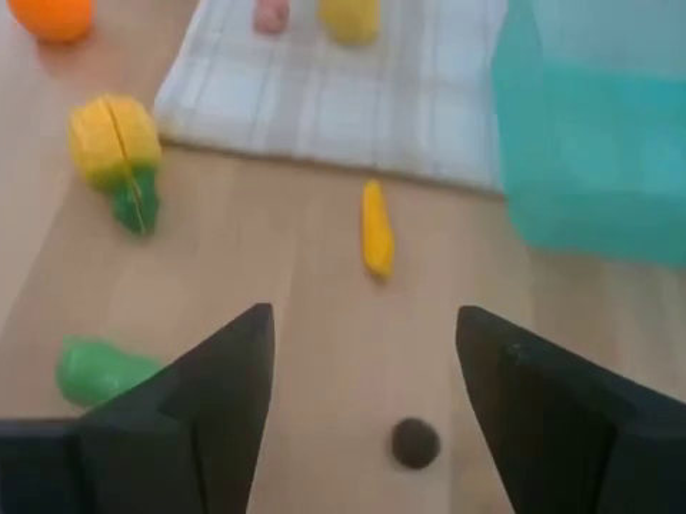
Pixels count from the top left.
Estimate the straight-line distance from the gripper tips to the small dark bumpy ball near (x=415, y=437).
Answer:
14.9 centimetres
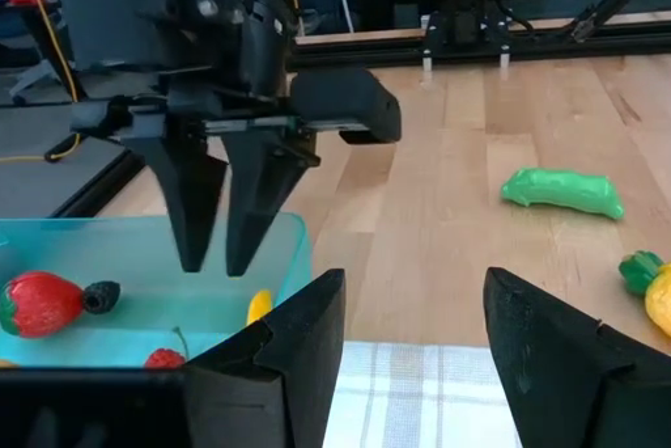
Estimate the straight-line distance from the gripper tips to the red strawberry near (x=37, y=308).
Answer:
29.5 centimetres
